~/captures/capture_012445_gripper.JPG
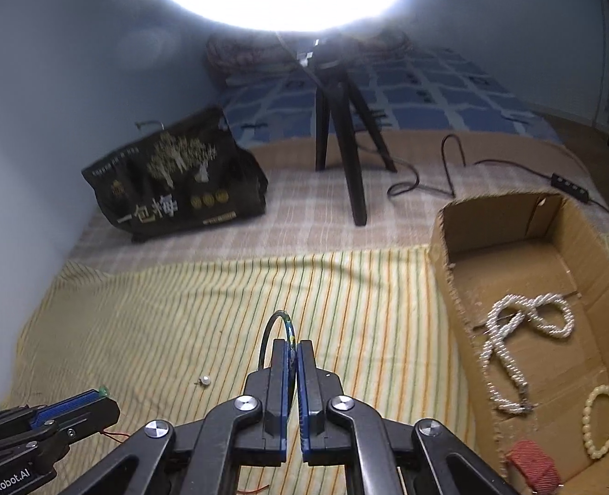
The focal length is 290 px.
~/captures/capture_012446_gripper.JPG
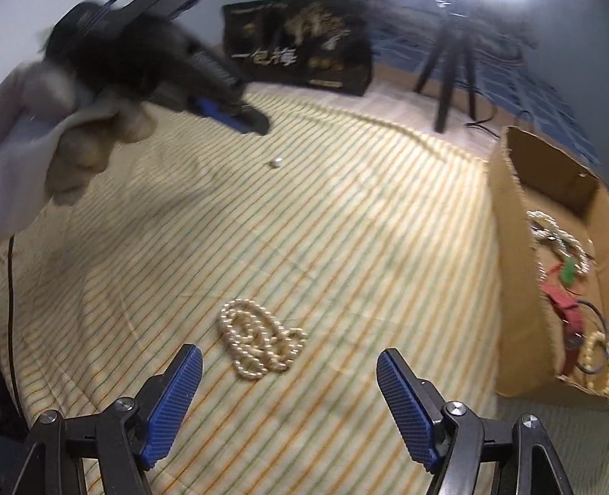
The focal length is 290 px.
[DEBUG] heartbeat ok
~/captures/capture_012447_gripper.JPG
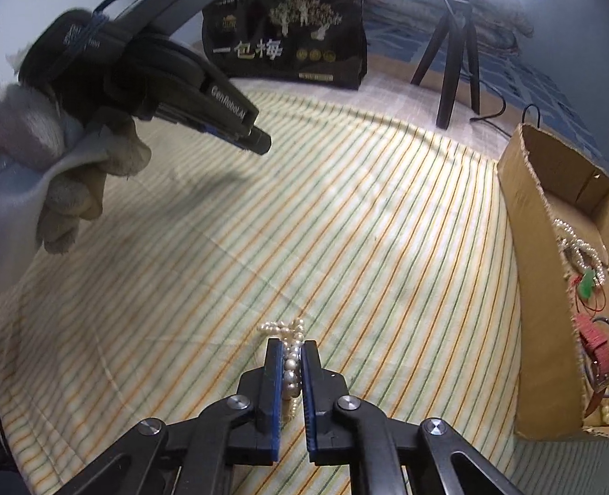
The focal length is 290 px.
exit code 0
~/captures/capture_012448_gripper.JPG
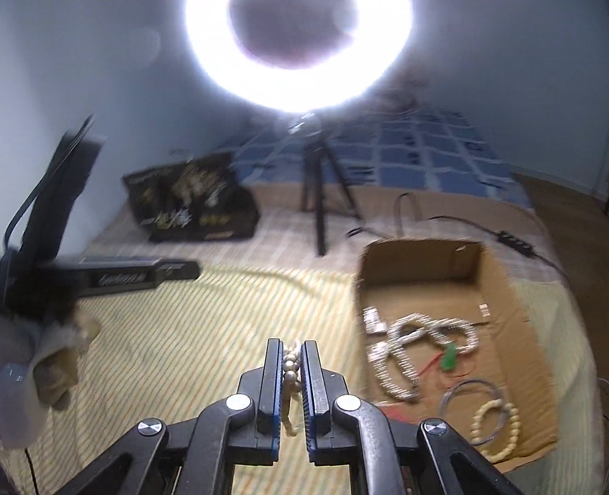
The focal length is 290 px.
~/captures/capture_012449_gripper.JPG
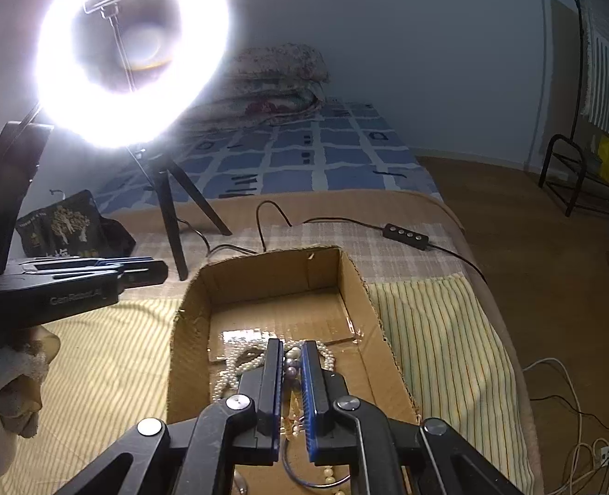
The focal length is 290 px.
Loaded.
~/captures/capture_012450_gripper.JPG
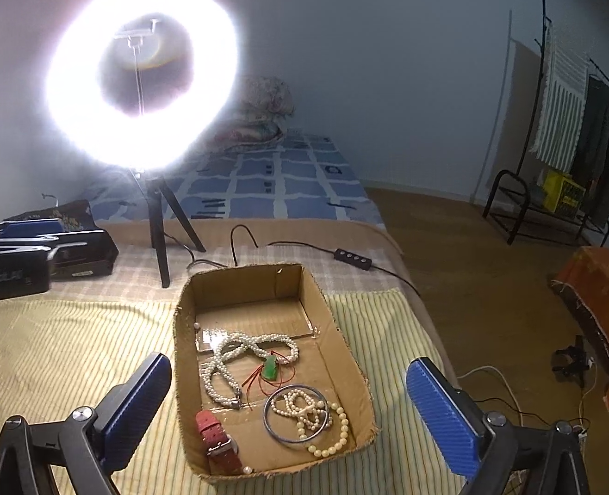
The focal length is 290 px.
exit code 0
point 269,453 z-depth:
229 millimeters
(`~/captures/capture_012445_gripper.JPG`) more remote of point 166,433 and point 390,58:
Point 390,58
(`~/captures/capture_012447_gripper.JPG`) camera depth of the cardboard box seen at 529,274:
153 millimeters
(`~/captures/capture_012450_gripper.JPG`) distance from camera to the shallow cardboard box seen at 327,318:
333 millimeters
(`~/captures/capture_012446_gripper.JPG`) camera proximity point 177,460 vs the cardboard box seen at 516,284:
Point 177,460
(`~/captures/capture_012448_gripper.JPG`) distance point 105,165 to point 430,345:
775 millimeters
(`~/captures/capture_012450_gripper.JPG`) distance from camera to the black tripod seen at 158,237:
421 millimeters
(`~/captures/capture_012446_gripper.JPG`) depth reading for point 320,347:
168 millimeters
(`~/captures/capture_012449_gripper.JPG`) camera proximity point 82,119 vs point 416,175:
Point 82,119
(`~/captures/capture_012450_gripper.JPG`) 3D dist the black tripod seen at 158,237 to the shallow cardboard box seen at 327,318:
296 millimeters
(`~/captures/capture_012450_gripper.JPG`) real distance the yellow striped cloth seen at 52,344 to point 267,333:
343 millimeters
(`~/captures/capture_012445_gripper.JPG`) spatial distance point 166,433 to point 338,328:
192 millimeters
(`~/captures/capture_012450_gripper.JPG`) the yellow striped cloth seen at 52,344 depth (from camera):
288 millimeters
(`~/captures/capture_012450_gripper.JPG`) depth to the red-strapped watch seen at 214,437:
190 millimeters
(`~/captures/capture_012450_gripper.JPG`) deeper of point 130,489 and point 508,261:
Point 508,261
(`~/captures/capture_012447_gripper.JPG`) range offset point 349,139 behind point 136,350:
111 millimeters
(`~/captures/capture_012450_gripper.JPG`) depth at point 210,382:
295 millimeters
